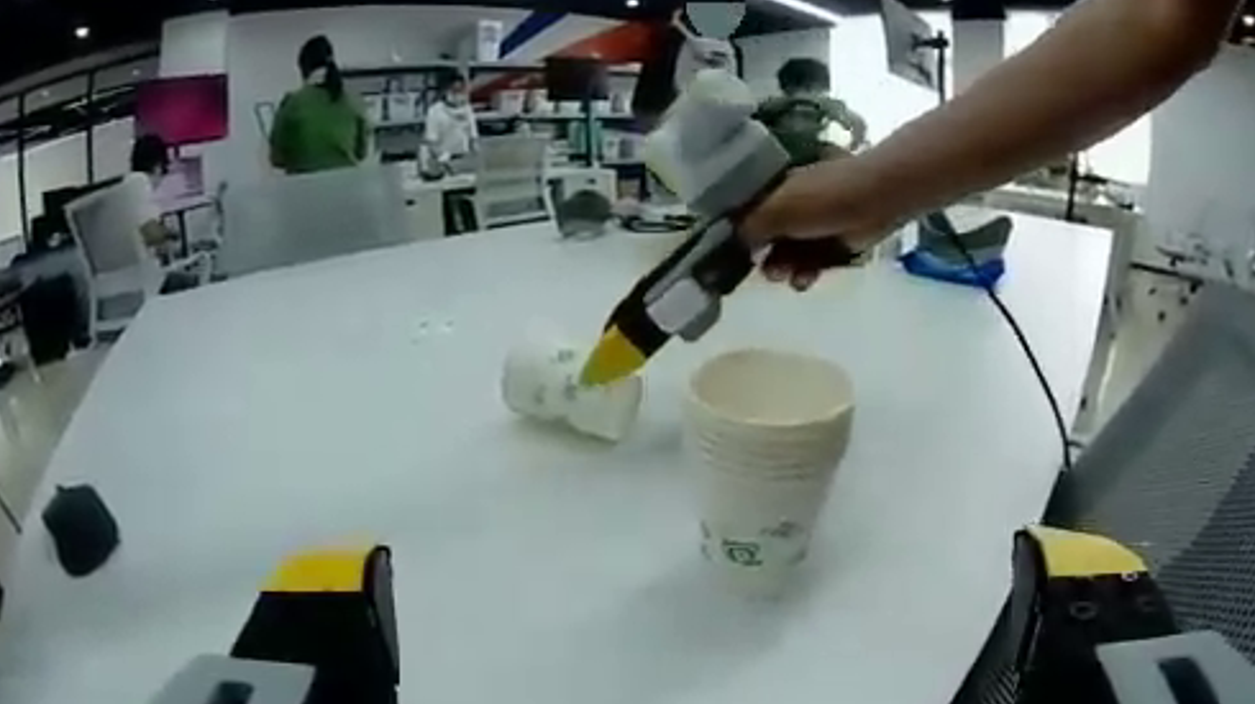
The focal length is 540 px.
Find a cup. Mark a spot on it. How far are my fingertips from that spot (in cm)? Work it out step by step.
Where the fingertips would meet: at (688, 501), depth ~ 12.4 cm
Cup: at (764, 441), depth ~ 19.6 cm
Forward = object depth - fingertip depth = 19.6 - 12.4 = 7.2 cm
Right of the fingertips ~ 2.7 cm
Down from the fingertips ~ 0.5 cm
Distance = sqrt(forward**2 + right**2 + down**2) = sqrt(7.2**2 + 2.7**2 + 0.5**2) = 7.7 cm
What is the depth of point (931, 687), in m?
0.170
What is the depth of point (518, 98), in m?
5.439
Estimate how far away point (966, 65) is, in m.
5.156
